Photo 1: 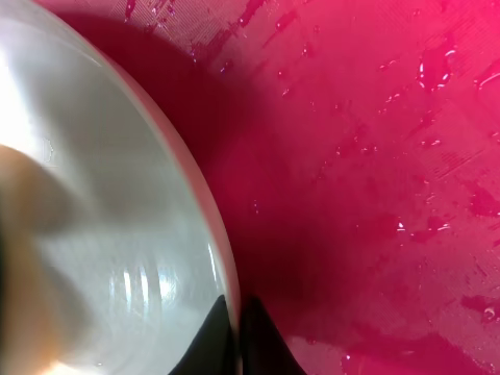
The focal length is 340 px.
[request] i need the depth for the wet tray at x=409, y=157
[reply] It's 7.5 cm away.
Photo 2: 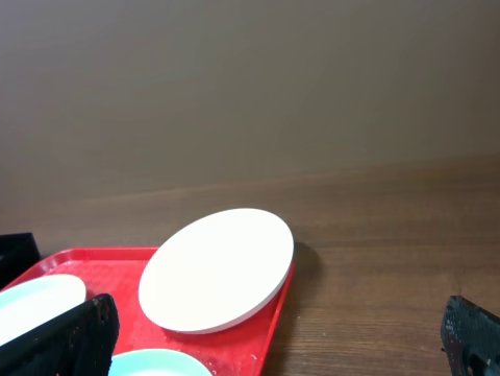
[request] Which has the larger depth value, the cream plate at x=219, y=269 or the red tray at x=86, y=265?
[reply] The red tray is the farther one.
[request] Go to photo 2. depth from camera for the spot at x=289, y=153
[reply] Looks like 61.4 cm.
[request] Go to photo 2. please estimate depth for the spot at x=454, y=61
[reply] Roughly 47.1 cm from the viewpoint.
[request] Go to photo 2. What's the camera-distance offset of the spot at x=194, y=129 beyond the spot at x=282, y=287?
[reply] Around 29.6 cm, I think.
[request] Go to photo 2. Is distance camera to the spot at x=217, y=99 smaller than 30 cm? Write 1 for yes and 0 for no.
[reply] 0
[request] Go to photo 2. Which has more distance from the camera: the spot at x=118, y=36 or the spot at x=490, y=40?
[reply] The spot at x=118, y=36 is deeper.
